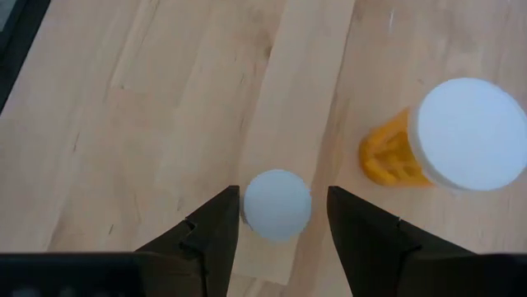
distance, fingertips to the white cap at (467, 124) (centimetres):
7.4
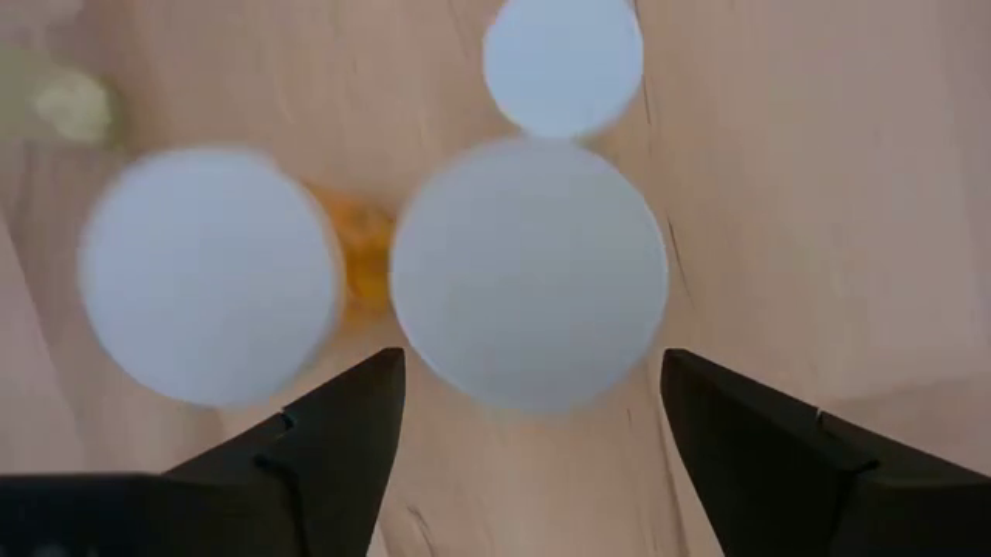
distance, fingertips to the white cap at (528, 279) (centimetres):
3.4
